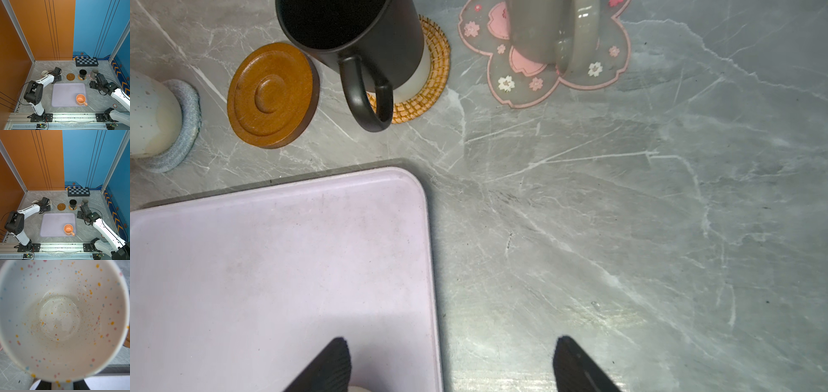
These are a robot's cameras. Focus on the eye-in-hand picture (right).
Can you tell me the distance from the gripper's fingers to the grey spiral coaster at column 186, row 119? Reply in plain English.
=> About 41.4 cm.
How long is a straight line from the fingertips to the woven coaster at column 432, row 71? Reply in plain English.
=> Around 23.6 cm to the woven coaster at column 432, row 71.
